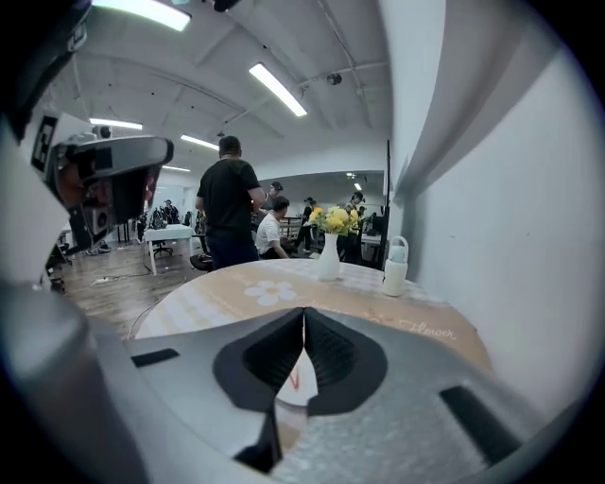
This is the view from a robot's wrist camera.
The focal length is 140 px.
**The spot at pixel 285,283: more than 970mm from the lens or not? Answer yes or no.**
No.

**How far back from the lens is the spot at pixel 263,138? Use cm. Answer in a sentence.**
In camera coordinates, the spot at pixel 263,138 has a depth of 392.2cm.

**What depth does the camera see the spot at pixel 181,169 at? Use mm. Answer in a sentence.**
From the lens, the spot at pixel 181,169 is about 4782mm away.

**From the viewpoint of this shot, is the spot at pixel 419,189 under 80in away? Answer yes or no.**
Yes.

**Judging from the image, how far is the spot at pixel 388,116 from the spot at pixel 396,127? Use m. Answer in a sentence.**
The real-world distance between the spot at pixel 388,116 and the spot at pixel 396,127 is approximately 0.982m.

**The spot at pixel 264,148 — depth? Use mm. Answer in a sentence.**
The depth of the spot at pixel 264,148 is 4028mm.

